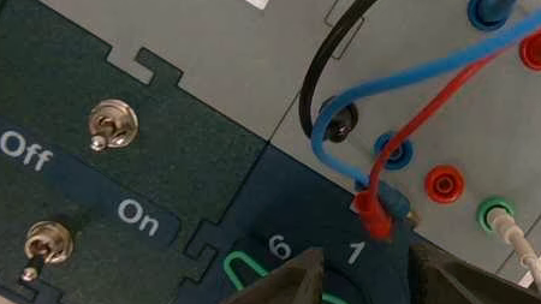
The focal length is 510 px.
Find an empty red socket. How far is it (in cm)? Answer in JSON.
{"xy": [446, 183], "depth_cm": 18.4}
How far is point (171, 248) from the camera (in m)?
0.192
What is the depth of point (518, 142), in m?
0.182
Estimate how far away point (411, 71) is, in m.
0.174
